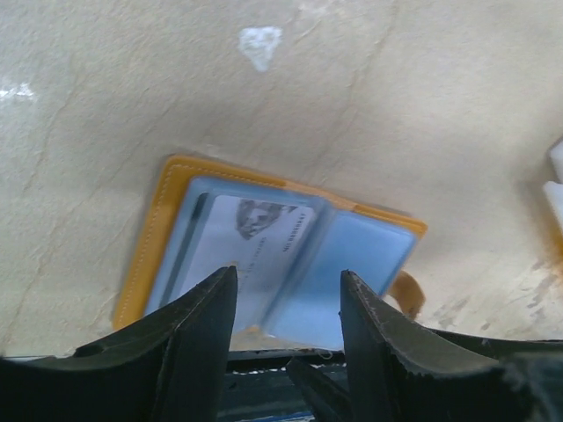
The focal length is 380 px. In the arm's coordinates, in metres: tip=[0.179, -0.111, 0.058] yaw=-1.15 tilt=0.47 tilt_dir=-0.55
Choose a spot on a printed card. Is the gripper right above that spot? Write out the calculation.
Printed card: at (257, 242)
Going straight down, the gripper lands at: (256, 220)
Gap right in the picture: about 0.000 m
Gap up in the picture: about -0.013 m
Picture right, in the arm's axes = (cos(yaw), sin(yaw)) = (cos(-1.15), sin(-1.15)) = (0.408, -0.913)
Picture up, in the arm's axes = (-sin(yaw), cos(yaw)) = (0.913, 0.408)
Move = gap right * picture right + gap up * picture up = 0.000 * (0.408, -0.913) + (-0.013) * (0.913, 0.408) = (-0.012, -0.005) m
Target = tip + move = (0.179, -0.111) + (-0.012, -0.005) = (0.167, -0.116) m
Length of the move = sqrt((-0.012)^2 + (-0.005)^2) = 0.013 m
Lined up (within 0.02 m)? 0.013 < 0.02, so yes
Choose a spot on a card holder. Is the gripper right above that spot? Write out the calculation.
Card holder: at (281, 255)
Going straight down, the gripper lands at: (256, 220)
Gap right in the picture: about 0.012 m
Gap up in the picture: about -0.025 m
Picture right, in the arm's axes = (cos(yaw), sin(yaw)) = (cos(-1.15), sin(-1.15)) = (0.408, -0.913)
Picture up, in the arm's axes = (-sin(yaw), cos(yaw)) = (0.913, 0.408)
Move = gap right * picture right + gap up * picture up = 0.012 * (0.408, -0.913) + (-0.025) * (0.913, 0.408) = (-0.018, -0.021) m
Target = tip + move = (0.179, -0.111) + (-0.018, -0.021) = (0.161, -0.132) m
Length of the move = sqrt((-0.018)^2 + (-0.021)^2) = 0.028 m
Lined up (within 0.02 m)? 0.028 >= 0.02, so no
